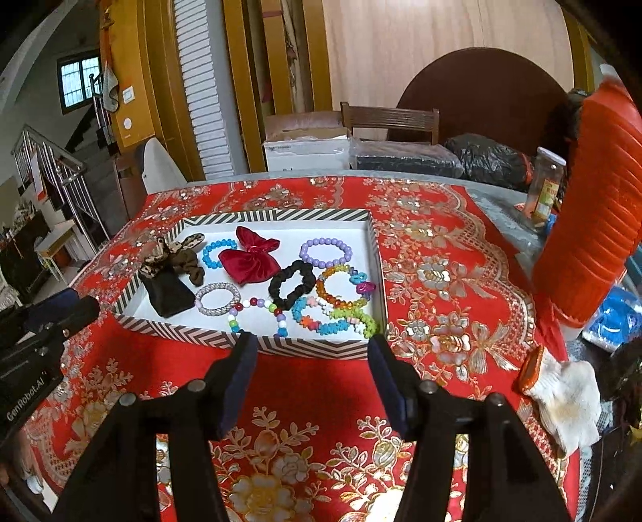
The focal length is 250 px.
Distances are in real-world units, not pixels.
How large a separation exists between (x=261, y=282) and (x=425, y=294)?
20.5cm

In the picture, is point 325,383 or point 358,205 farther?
point 358,205

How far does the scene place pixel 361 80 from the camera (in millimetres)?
832

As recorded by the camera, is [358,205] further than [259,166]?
No

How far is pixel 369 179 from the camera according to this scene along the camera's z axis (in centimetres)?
52.0

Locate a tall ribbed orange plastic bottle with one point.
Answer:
[590, 225]

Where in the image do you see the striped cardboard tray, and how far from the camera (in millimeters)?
(313,347), 206 millimeters

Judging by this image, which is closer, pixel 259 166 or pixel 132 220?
pixel 132 220

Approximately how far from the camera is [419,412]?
2.61 inches

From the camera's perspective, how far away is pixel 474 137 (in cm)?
60.2

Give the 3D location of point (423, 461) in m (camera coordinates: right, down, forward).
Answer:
(0.029, 0.048, 0.044)

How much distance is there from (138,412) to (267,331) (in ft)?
0.650

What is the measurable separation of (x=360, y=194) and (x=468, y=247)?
0.245 meters

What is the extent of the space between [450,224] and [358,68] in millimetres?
922

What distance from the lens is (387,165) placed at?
0.607m

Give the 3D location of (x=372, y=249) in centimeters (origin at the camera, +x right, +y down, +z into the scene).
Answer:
(8.3, -3.4, 31.9)

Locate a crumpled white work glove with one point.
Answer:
[566, 398]

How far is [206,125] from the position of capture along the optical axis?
3.180 feet

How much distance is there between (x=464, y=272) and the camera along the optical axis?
0.291 metres

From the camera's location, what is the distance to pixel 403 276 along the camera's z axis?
0.968 ft
